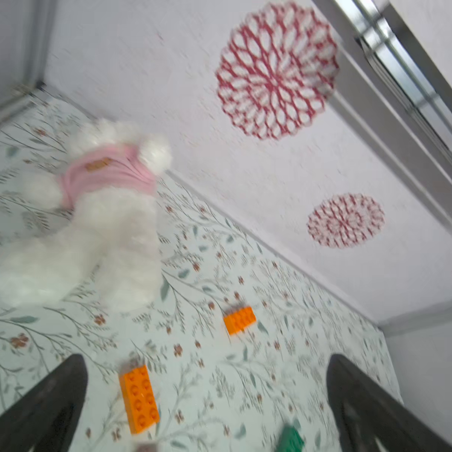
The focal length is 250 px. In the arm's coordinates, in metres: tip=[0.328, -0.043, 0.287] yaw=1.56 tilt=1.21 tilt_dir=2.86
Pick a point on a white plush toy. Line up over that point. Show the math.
White plush toy: pixel (105, 185)
Spot straight below the gripper: (60, 410)
Error right in the image ≈ -0.036 m, ignoring height (the point only appears right of the landing spot because of the viewpoint)
Error up in the image ≈ 0.236 m
Image right, in the arm's axes = (cos(yaw), sin(yaw)) = (cos(1.56), sin(1.56)) = (0.011, 1.000)
Image up, in the arm's axes = (-sin(yaw), cos(yaw)) = (-1.000, 0.011)
Move = error right * image right + error up * image up = -0.036 * (0.011, 1.000) + 0.236 * (-1.000, 0.011) = (-0.236, -0.033) m
Target = tip + move = (0.328, -0.043) + (-0.236, -0.033) = (0.092, -0.076) m
Distance to move = sqrt((-0.236)^2 + (-0.033)^2) = 0.238 m
Lined up already (within 0.02 m)? 0.238 >= 0.02, so no
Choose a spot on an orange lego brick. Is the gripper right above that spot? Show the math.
Orange lego brick: pixel (143, 415)
Spot straight below the gripper: (60, 410)
Error right in the image ≈ 0.091 m
Error up in the image ≈ -0.002 m
Image right, in the arm's axes = (cos(yaw), sin(yaw)) = (cos(1.56), sin(1.56)) = (0.011, 1.000)
Image up, in the arm's axes = (-sin(yaw), cos(yaw)) = (-1.000, 0.011)
Move = error right * image right + error up * image up = 0.091 * (0.011, 1.000) + (-0.002) * (-1.000, 0.011) = (0.003, 0.091) m
Target = tip + move = (0.328, -0.043) + (0.003, 0.091) = (0.331, 0.048) m
Distance to move = sqrt(0.003^2 + 0.091^2) = 0.091 m
Lined up (within 0.02 m)? 0.091 >= 0.02, so no
